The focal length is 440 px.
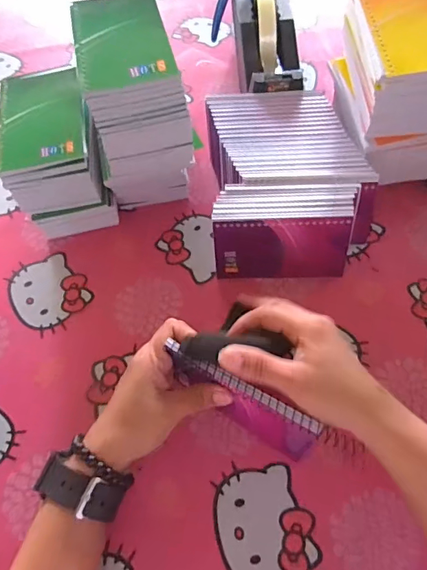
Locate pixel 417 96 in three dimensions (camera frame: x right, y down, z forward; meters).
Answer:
(0.179, -0.166, 0.359)

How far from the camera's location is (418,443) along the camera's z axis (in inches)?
11.60

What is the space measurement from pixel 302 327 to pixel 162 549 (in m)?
0.20

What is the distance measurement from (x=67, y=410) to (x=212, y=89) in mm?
431

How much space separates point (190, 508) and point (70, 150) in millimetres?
324

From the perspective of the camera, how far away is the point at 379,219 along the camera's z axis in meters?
0.47

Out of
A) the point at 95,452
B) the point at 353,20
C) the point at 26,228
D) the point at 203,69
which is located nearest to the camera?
the point at 95,452

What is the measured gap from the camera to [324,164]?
425 mm

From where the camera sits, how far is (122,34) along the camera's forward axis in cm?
36.0

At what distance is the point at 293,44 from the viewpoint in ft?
1.63

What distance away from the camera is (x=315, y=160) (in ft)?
1.41

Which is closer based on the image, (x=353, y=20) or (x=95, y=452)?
(x=95, y=452)

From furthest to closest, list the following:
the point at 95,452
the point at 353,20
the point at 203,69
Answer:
the point at 203,69 → the point at 353,20 → the point at 95,452

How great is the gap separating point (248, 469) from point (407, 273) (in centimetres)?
24.4

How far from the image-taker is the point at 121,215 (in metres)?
0.50

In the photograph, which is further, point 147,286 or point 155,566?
point 147,286

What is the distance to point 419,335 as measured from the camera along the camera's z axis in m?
0.42

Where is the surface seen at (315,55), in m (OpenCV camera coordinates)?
(0.147, -0.333, 0.590)

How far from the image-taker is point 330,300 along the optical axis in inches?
17.27

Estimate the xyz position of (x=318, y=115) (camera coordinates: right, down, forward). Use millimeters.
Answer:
(114, -184, 447)

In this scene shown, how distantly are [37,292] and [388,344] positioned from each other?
355 mm

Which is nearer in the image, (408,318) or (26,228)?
(408,318)

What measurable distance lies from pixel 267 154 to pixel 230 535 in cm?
33.5
